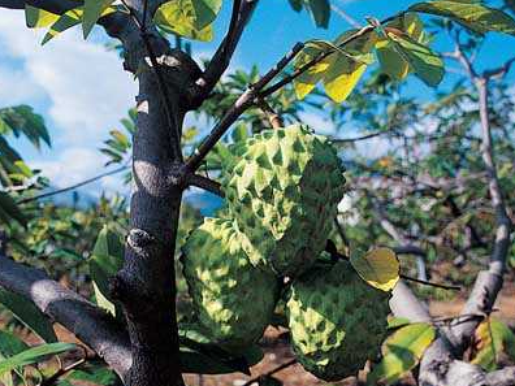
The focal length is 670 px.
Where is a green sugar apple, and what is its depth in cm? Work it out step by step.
Pixel: (285, 196)
Endpoints: (280, 274), (290, 126)
Apparent size = sqrt((290 - 280)^2 + (274 - 126)^2) = 148 px
Actual size ≈ 12.1 cm
Distance from the camera = focal length * actual size / apparent size = 670 * 12.1 / 148 = 54.8 cm
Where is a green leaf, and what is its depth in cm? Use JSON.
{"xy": [474, 14], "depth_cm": 45.3}
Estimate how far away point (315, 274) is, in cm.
58.5
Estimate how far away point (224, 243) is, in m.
0.581
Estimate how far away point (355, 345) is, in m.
0.565
